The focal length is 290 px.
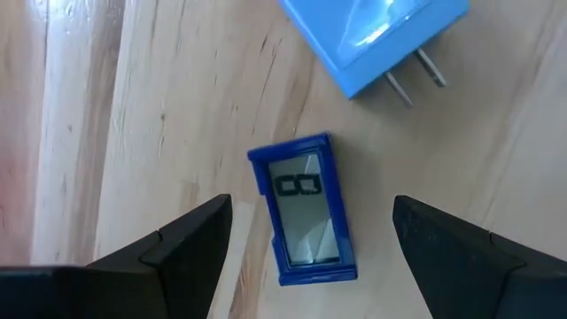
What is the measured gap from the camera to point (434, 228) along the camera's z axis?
81 millimetres

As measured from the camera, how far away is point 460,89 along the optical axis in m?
0.115

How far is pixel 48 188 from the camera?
168mm

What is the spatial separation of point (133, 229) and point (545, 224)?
0.196m

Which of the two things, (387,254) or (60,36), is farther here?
(60,36)

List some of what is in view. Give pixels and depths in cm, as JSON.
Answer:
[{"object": "small screen", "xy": [305, 208], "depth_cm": 12.4}, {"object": "lavender-blue plug block", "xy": [372, 40], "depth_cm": 9.4}]

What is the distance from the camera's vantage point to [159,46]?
14.0 centimetres

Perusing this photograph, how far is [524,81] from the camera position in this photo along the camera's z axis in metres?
0.110

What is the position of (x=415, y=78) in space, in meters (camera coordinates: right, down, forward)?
(0.054, -0.035, 0.118)

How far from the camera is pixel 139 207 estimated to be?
0.513ft

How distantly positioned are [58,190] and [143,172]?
6.1 centimetres

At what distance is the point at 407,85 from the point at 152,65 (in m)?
0.120

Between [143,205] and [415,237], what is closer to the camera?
[415,237]

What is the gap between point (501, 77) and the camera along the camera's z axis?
11.1 centimetres

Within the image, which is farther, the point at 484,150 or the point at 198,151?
the point at 198,151

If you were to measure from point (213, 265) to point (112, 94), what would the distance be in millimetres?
115

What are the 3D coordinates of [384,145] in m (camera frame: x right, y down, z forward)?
(0.043, -0.007, 0.124)

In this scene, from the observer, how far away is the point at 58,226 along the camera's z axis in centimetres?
17.1
